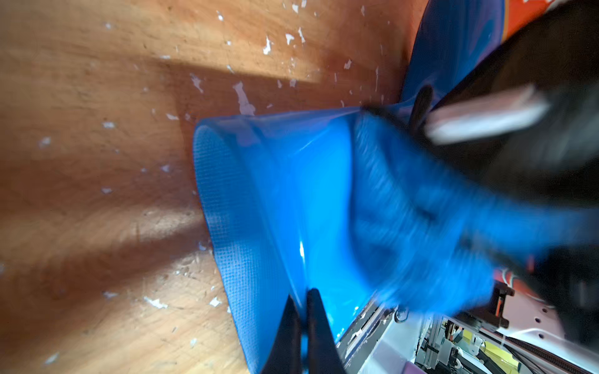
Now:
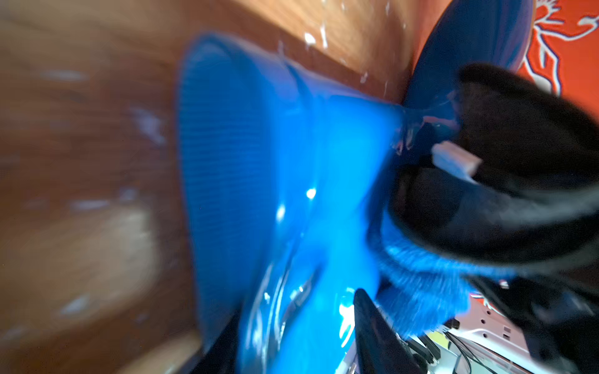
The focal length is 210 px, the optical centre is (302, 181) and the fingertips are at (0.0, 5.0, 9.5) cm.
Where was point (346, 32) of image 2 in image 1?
[320, 31]
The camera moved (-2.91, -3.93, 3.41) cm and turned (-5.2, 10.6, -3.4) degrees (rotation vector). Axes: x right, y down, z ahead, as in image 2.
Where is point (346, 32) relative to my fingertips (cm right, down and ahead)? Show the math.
Match in image 1: (320, 31)
Lens distortion: small
With the camera's turn undone = (320, 31) rotated by (5.2, -10.6, 3.4) degrees = (291, 1)
Parallax in x = 291 - 346 = -55 px
Pixels from centre = 291 - 302 = -11 px
Depth = (focal length * move right - pixels from centre * move ahead) / parallax = (210 * (-2.91) - (-11) * 3.41) / (-55) = (-611.1 - (-37.51)) / (-55) = -573.59 / (-55) = 10.4 cm
Right of the camera: about 2.2 cm
Down from the camera: about -6.9 cm
From the fingertips = (right, down, depth) - fingertips = (2.2, -6.9, 10.4) - (0.0, 5.0, 9.5) = (2.2, -11.9, 0.9) cm
Between the fingers? no
